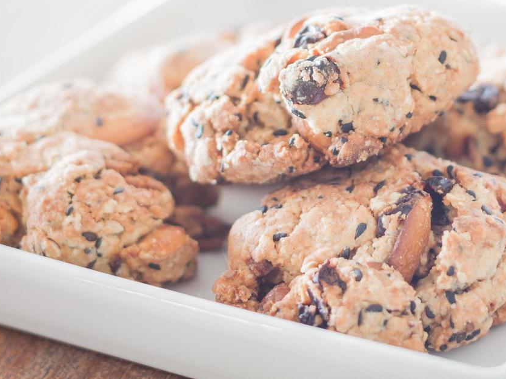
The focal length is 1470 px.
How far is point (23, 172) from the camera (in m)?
0.312
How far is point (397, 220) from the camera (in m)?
0.292
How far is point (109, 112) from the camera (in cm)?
33.0
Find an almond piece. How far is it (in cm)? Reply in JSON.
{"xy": [412, 238], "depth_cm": 29.0}
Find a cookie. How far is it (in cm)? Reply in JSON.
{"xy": [395, 242], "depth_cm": 29.0}
